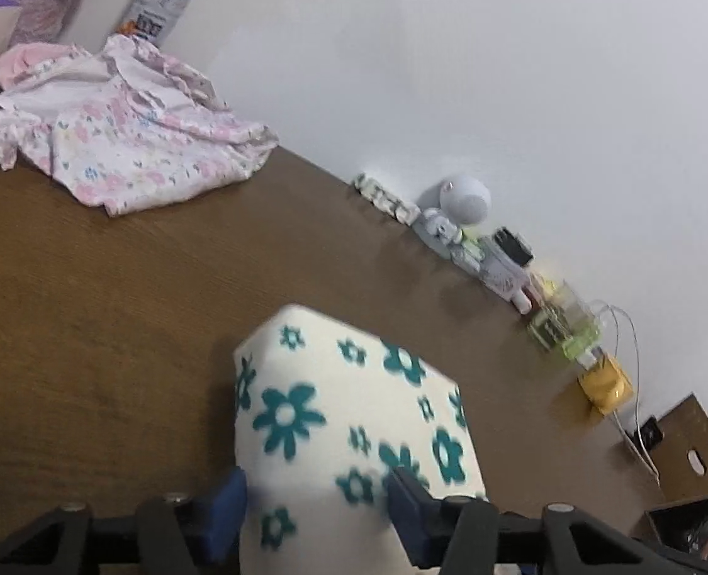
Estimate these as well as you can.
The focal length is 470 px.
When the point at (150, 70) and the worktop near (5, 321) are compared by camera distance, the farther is the point at (150, 70).
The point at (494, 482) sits 331 millimetres from the camera.
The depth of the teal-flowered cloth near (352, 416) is 170 millimetres.
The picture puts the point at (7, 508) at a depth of 113 millimetres.
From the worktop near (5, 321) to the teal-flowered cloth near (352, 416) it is 158 millimetres.
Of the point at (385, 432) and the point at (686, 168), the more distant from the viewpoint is the point at (686, 168).
